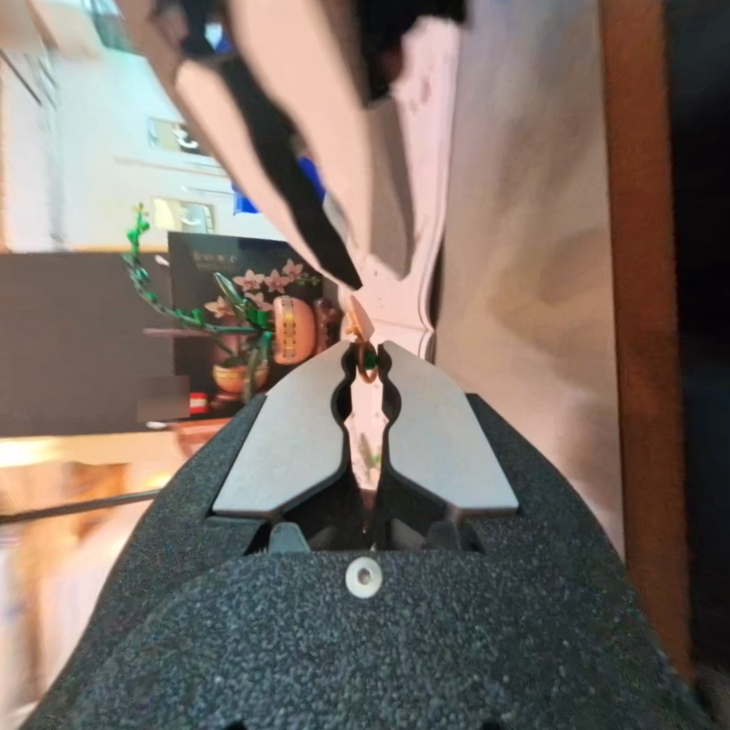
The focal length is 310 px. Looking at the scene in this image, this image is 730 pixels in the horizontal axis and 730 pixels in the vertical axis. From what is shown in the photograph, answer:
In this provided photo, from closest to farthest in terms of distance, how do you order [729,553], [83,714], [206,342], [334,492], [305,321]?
[83,714]
[334,492]
[729,553]
[305,321]
[206,342]

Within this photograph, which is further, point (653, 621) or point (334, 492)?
point (653, 621)

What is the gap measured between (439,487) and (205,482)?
53mm

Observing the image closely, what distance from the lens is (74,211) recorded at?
385.9 cm

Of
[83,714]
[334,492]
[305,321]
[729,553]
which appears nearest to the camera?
[83,714]

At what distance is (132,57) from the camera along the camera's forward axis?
4.154 m

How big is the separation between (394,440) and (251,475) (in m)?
0.035

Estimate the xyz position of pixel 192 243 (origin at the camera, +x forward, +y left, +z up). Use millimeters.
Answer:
(384, 217, 152)

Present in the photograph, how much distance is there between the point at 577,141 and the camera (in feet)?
0.324

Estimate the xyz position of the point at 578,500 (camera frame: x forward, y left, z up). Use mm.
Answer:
(64, -45, -28)

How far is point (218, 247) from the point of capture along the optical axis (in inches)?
15.52

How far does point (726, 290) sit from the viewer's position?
9.2 centimetres

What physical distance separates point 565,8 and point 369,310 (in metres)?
0.183

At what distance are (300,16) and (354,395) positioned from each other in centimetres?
27.2

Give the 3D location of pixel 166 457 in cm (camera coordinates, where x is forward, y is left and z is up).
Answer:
(49.1, 31.8, -14.9)

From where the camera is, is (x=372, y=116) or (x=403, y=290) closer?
(x=372, y=116)

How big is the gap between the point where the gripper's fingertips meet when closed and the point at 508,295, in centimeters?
6.5

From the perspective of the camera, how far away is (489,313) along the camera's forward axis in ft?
0.453

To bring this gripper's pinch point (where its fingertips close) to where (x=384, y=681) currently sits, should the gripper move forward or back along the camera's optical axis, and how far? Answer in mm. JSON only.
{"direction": "back", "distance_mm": 105}

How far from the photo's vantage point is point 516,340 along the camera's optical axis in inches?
4.93

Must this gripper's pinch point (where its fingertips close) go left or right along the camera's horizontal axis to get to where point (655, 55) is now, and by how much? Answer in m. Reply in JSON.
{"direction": "right", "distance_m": 0.093}

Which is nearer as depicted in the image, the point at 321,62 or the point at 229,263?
the point at 321,62

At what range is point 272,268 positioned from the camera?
1.369 feet

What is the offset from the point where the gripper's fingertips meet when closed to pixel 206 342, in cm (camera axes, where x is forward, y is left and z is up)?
(24.5, 20.2, 1.9)

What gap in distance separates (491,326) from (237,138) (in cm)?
12.2

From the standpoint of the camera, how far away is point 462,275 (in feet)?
0.508

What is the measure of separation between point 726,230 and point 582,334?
0.160ft
